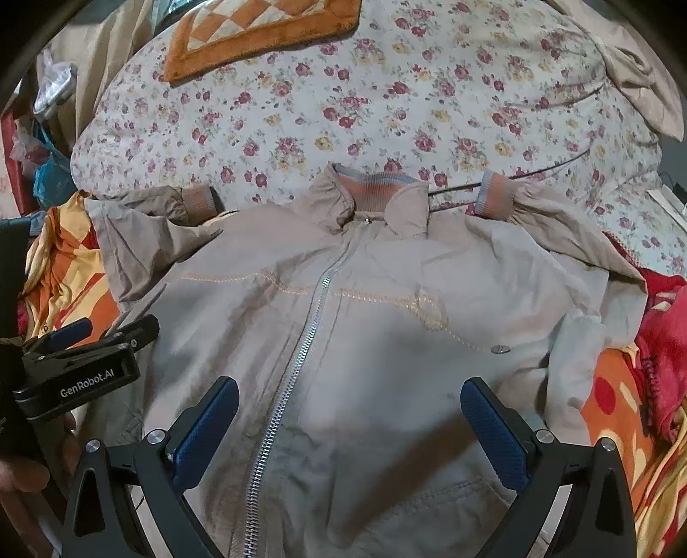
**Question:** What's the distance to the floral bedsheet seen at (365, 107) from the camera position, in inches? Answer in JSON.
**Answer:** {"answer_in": 12.0}

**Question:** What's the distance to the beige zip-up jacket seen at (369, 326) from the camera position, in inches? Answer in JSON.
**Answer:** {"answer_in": 7.2}

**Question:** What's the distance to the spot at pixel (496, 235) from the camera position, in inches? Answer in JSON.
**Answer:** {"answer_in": 8.7}

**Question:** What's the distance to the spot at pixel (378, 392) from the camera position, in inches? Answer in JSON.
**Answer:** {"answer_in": 5.6}

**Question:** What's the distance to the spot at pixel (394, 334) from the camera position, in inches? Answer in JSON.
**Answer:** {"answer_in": 7.0}

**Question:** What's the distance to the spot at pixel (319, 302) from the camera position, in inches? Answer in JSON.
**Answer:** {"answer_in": 8.0}

